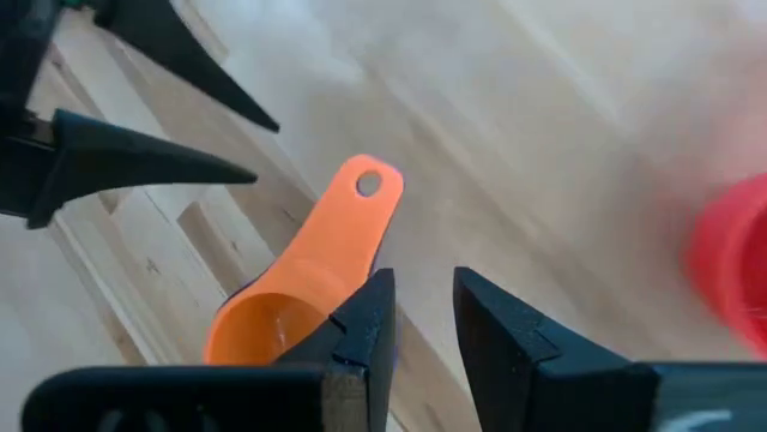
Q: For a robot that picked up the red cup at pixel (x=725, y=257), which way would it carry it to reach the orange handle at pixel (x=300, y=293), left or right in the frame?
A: left
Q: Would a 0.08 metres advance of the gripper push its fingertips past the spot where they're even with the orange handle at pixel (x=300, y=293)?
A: yes
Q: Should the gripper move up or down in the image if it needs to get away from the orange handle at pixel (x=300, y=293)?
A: up
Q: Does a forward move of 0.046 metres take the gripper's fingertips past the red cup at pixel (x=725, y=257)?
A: yes
